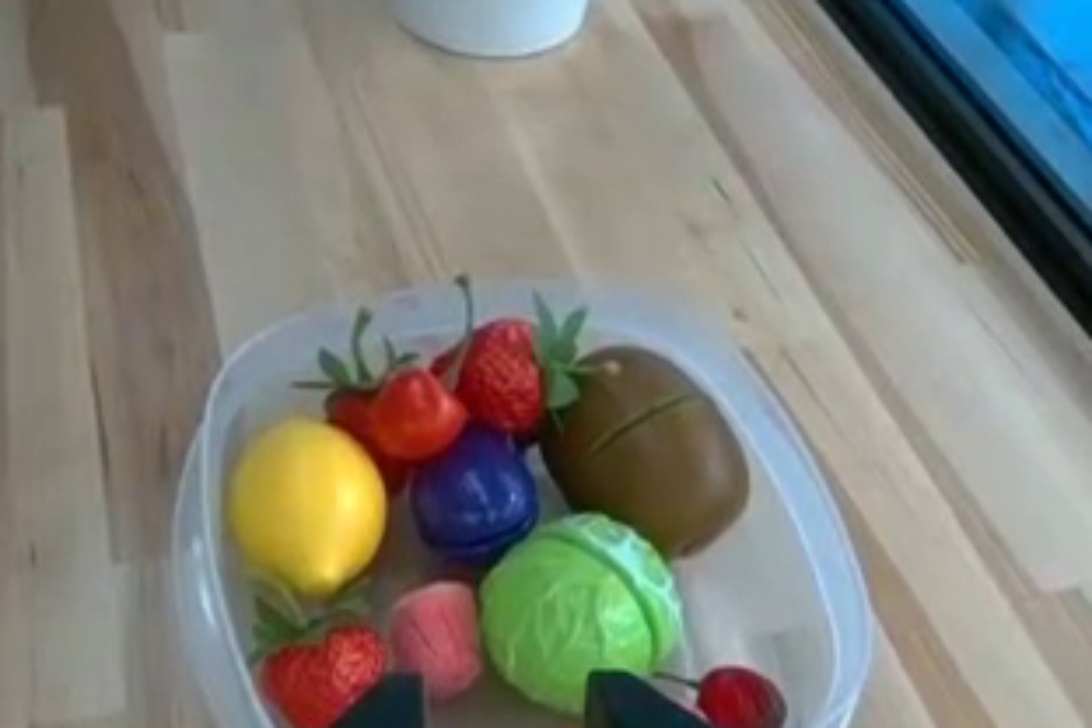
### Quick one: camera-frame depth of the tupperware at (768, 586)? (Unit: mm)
349 mm

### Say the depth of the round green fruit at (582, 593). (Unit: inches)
11.4 in

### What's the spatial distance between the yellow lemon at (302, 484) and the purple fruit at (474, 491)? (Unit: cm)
4.7 cm

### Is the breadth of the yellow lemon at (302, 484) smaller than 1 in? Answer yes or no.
no

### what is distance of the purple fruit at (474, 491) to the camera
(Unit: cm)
31.3 cm

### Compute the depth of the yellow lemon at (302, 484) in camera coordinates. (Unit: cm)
30.5 cm

